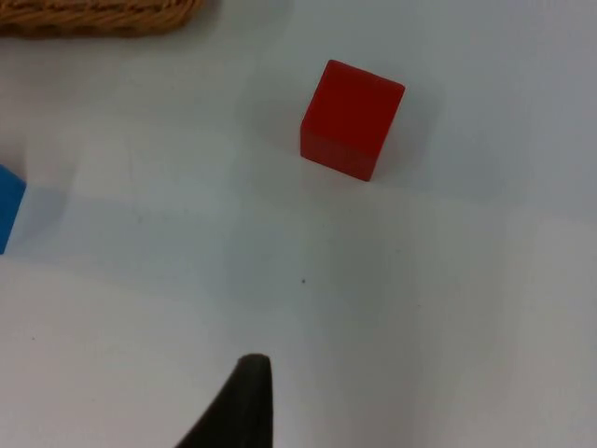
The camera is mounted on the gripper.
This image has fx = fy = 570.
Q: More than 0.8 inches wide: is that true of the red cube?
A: yes
